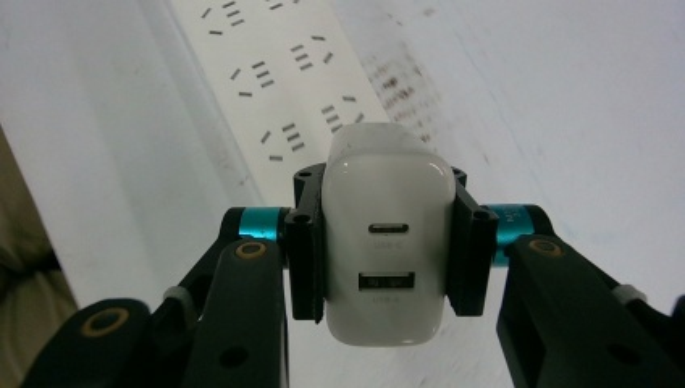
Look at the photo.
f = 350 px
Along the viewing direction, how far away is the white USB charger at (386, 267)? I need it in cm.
Around 9.2 cm.
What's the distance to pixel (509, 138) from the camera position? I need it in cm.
Around 24.5 cm.
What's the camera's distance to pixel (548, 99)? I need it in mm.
Around 250 mm.
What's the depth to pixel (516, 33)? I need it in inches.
Around 9.9 in.
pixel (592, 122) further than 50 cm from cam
No.
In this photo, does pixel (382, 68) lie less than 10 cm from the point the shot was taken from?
No.
